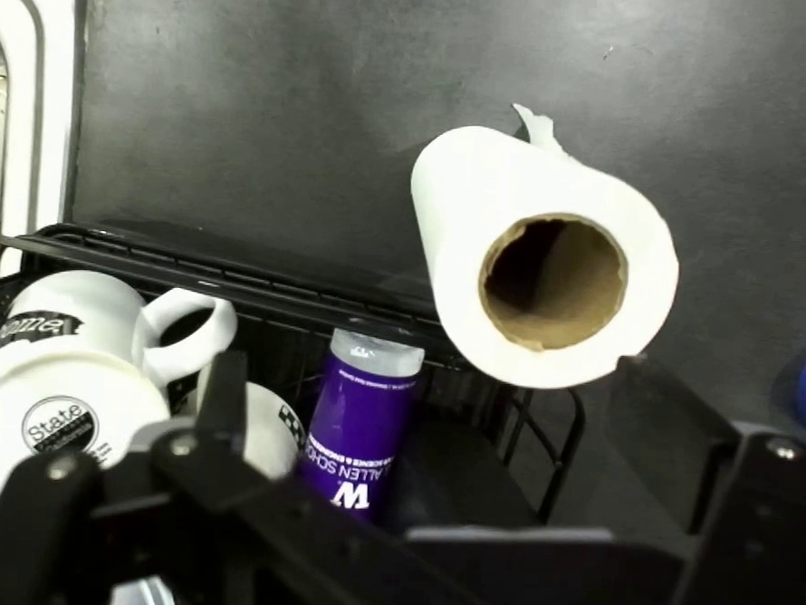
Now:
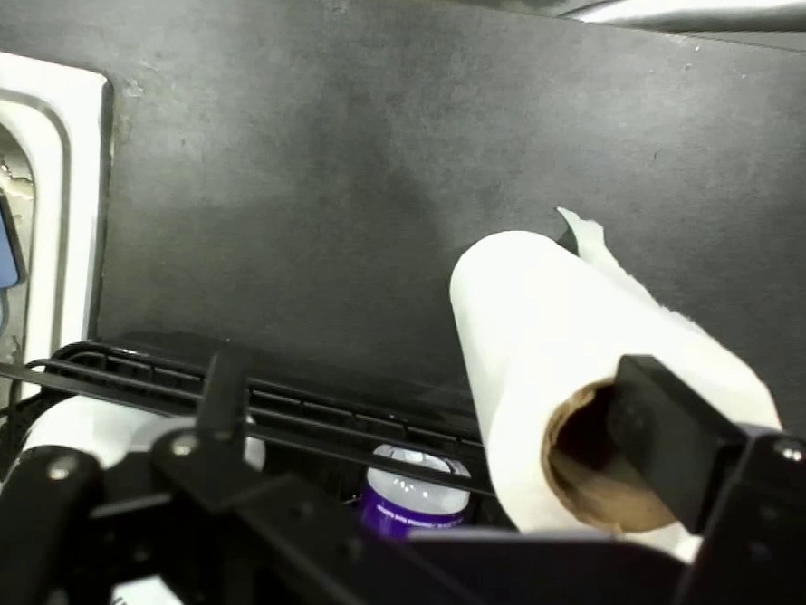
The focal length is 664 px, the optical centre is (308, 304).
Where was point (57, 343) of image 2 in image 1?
[33, 227]
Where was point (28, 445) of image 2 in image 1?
[11, 316]
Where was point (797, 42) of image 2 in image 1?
out of view
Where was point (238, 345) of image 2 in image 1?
[210, 233]
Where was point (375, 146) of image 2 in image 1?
[344, 39]
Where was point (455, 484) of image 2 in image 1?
[410, 345]
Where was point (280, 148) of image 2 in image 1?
[252, 39]
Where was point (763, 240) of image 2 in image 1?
[696, 139]
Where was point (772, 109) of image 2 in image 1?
[712, 13]
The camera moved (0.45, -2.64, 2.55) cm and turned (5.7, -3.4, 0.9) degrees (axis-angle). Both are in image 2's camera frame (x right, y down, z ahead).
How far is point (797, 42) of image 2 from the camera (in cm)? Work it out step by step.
In image 1: out of view, so can't triangulate
Depth by eye ~ 39.6 cm
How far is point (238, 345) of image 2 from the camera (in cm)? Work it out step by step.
In image 1: (210, 233)
Lens distortion: small
With the camera's turn undone = (210, 233) rotated by (-5.7, 3.4, -0.9) degrees = (250, 301)
Shift in y = 301 - 345 = -44 px
Pixels from centre = 301 - 304 = -3 px
Depth = (focal length * move down - pixels from centre * move ahead) / shift = (664 * (-2.64) - (-3) * 2.55) / (-44) = (-1752.96 - (-7.65)) / (-44) = -1745.31 / (-44) = 39.7 cm
